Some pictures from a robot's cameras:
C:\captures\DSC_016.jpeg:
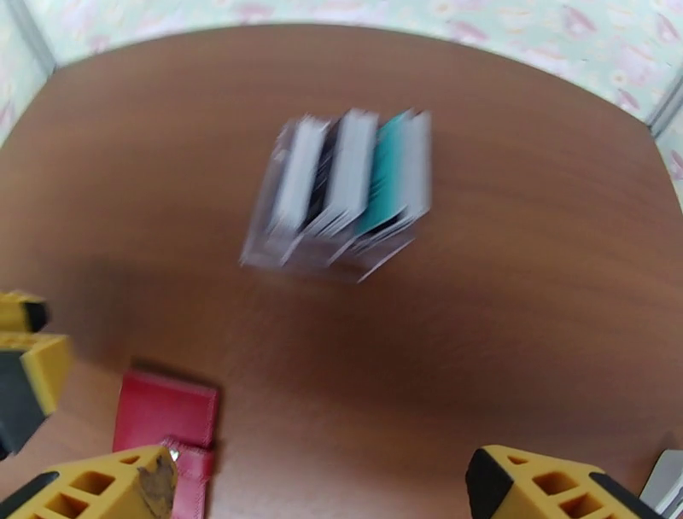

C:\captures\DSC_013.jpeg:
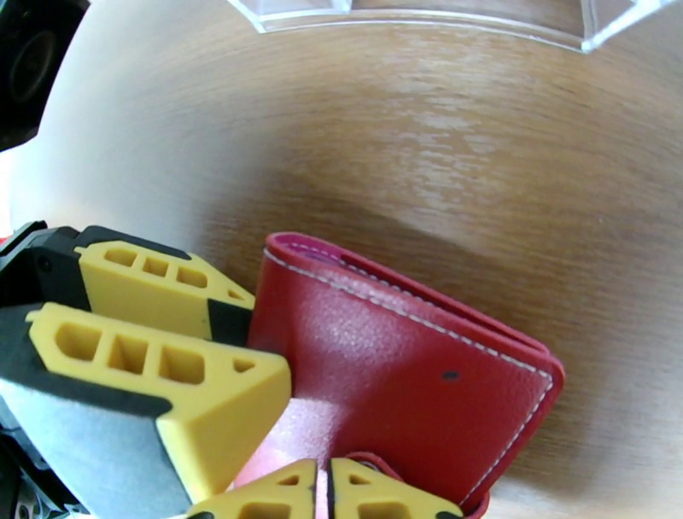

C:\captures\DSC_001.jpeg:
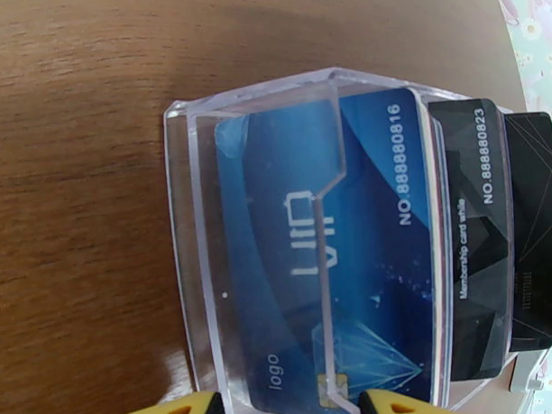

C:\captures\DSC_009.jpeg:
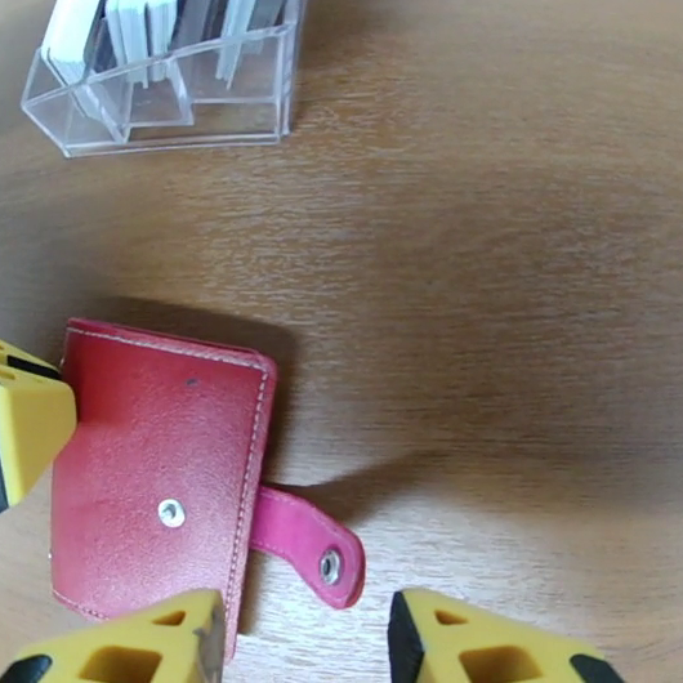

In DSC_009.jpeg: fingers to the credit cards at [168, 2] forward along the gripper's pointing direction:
7.7 centimeters
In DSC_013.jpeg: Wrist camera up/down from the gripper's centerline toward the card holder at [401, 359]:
Up
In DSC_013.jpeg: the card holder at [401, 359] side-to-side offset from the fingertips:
Right: 1.1 centimeters
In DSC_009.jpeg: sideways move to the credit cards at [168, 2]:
Left: 4.1 centimeters
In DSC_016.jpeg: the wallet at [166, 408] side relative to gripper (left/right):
Left
